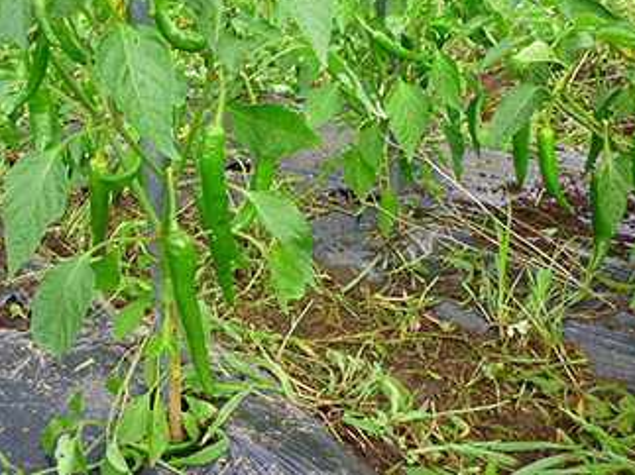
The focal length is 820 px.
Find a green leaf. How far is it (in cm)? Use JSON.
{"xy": [140, 81], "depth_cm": 46.9}
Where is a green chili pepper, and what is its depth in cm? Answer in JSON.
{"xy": [217, 207], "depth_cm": 57.3}
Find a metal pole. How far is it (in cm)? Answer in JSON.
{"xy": [152, 152], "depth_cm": 63.1}
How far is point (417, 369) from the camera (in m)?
0.920
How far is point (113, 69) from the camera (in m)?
0.477
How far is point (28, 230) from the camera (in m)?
0.514
